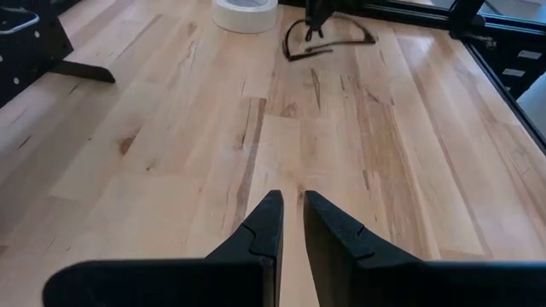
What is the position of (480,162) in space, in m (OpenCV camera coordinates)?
(0.247, 0.007, 0.329)

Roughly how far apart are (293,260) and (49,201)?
0.707ft

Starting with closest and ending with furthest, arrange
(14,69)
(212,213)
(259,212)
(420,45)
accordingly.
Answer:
(259,212), (212,213), (14,69), (420,45)

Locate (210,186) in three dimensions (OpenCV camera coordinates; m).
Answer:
(-0.062, 0.029, 0.266)

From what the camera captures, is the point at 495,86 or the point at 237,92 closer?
the point at 237,92

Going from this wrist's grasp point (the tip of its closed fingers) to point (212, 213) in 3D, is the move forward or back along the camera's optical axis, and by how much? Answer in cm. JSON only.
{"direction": "forward", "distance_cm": 13.8}

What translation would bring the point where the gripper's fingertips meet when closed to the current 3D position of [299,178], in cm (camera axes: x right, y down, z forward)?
(1.4, 0.4, 17.4)

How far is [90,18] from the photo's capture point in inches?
17.79

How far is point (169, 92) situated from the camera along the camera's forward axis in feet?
1.148

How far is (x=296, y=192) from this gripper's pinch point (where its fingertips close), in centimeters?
16.4

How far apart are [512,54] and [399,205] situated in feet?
1.898

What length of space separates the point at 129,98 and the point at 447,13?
0.656 m

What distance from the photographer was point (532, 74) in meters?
0.622

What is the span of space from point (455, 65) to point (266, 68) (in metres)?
0.342

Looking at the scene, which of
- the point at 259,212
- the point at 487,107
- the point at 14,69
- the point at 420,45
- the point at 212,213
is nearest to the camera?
the point at 259,212

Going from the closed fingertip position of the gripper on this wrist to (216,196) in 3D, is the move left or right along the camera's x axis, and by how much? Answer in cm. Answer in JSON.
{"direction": "left", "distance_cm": 6.5}

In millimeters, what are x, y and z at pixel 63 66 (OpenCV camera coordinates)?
(-266, -114, 343)

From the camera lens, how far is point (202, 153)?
291 millimetres

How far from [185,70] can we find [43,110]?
0.559ft

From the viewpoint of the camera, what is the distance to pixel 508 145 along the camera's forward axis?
35.6 cm

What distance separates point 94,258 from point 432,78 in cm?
50.4

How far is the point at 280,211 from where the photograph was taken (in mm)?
85

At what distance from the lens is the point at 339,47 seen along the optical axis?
480 mm

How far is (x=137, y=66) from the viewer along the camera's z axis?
0.378 metres

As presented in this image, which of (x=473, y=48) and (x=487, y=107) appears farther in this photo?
(x=473, y=48)

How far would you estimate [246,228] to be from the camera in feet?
0.236
